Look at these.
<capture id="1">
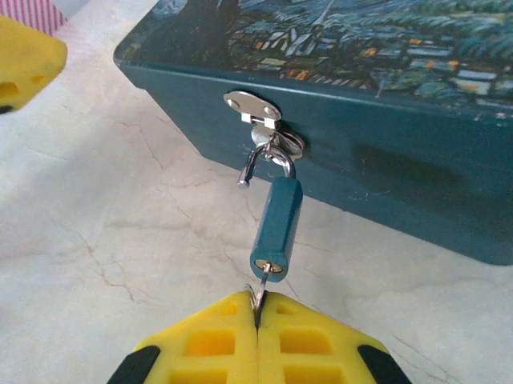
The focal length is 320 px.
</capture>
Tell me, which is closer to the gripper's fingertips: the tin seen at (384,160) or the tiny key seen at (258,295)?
tiny key
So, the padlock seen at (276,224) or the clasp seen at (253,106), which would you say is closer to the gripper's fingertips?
padlock
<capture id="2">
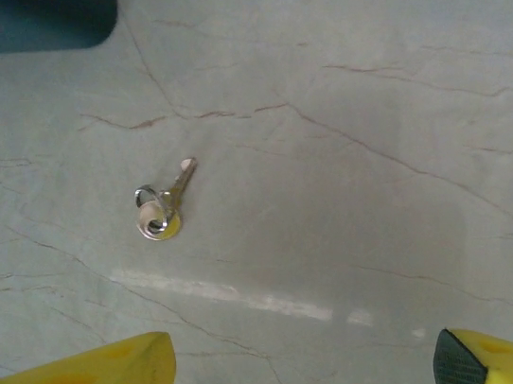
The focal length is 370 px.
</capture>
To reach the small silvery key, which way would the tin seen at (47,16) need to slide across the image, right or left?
right
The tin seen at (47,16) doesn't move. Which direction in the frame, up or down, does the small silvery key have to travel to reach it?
up
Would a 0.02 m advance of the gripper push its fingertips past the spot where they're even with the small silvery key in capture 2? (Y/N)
N.
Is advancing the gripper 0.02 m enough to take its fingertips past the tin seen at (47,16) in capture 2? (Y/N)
N.
